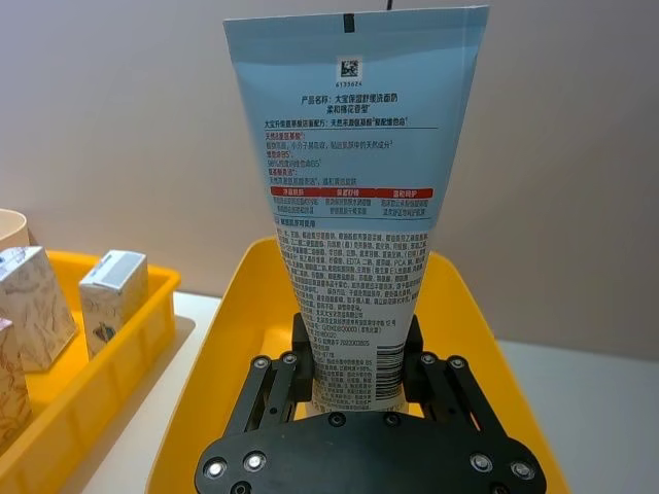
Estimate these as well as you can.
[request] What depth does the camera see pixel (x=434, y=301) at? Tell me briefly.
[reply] 16.2 inches, roughly.
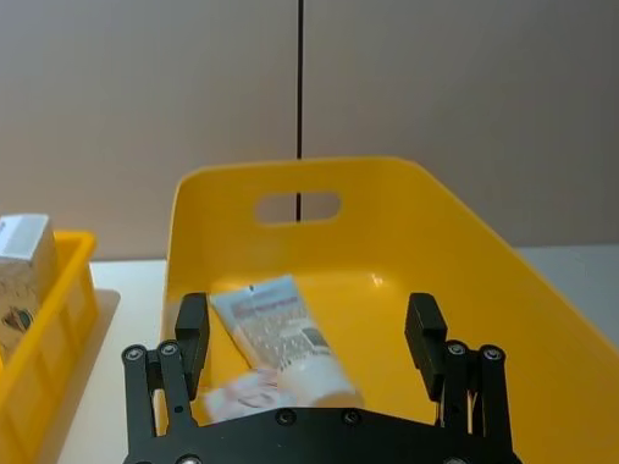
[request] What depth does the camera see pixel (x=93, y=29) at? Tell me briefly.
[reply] 14.6 inches, roughly.
